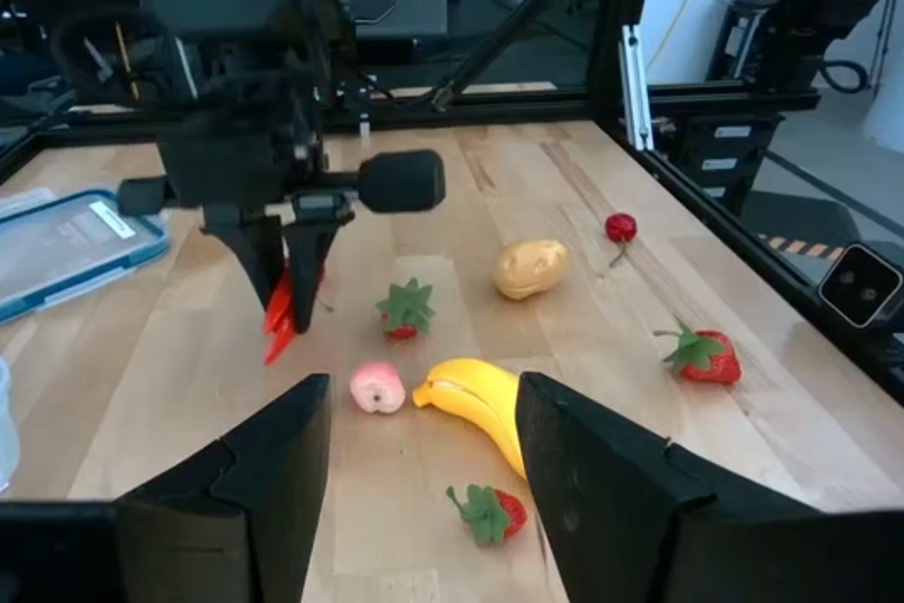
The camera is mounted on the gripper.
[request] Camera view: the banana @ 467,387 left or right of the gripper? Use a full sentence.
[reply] The banana @ 467,387 is positioned to the gripper's right.
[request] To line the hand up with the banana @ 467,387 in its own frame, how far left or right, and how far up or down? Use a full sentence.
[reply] You'd move 0.040 m to the right and 0.087 m down.
